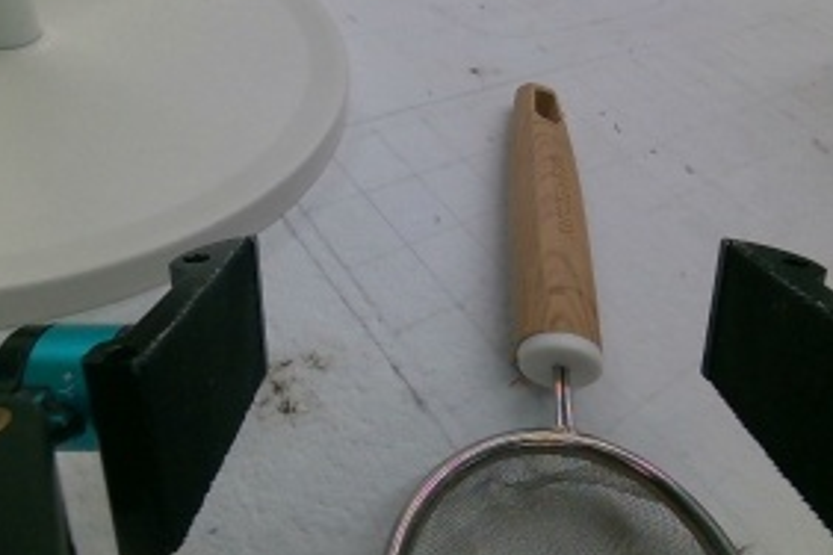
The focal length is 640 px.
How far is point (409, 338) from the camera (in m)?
0.161
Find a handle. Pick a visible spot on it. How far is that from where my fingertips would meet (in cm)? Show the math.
Where the fingertips would meet: at (480, 290), depth: about 11.4 cm
Handle: at (553, 276), depth: about 15.6 cm
Forward = object depth - fingertip depth = 15.6 - 11.4 = 4.2 cm
Right of the fingertips: about 2.2 cm
Down from the fingertips: about -0.1 cm
Total distance = sqrt(forward^2 + right^2 + down^2) = sqrt(4.2^2 + 2.2^2 + (-0.1)^2) = 4.7 cm
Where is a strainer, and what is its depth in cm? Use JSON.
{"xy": [544, 521], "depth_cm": 12.8}
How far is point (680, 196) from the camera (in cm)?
22.4
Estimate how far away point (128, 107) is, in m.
0.185
